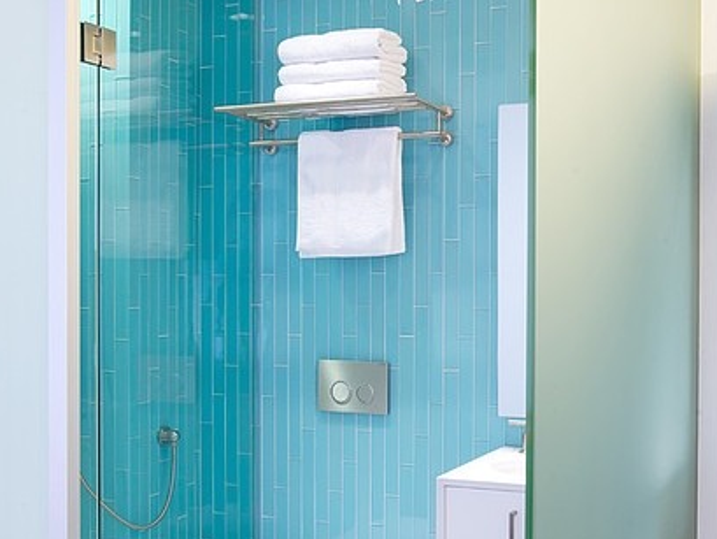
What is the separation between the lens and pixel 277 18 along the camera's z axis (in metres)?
2.38

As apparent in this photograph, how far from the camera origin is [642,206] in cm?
204

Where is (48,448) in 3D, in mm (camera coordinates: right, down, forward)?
(-429, 249, 1442)

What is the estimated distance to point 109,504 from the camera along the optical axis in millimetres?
1585

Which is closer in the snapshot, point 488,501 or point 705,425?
point 488,501

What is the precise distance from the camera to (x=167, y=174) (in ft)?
6.32

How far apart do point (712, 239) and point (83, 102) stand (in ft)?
5.83

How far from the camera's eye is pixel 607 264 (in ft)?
5.92

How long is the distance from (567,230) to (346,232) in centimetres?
86

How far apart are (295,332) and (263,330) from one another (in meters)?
0.07

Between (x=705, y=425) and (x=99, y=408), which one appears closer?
(x=99, y=408)

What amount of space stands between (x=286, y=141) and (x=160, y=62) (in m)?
0.51

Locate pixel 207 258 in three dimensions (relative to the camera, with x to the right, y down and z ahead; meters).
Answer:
(-0.31, -0.02, 2.12)

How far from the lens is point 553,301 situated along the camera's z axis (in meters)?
1.52

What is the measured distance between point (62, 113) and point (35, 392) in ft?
1.27

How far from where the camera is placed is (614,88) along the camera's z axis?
181 cm

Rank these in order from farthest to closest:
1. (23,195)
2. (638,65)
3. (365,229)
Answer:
1. (365,229)
2. (638,65)
3. (23,195)

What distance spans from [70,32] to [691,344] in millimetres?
1768

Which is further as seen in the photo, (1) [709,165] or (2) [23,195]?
(1) [709,165]

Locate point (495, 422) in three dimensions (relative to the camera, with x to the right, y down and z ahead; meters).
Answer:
(0.33, 0.37, 2.42)

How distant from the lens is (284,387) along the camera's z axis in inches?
95.3

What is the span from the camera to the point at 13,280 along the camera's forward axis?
148 cm

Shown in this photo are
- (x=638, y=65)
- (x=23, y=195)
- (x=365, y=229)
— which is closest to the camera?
(x=23, y=195)
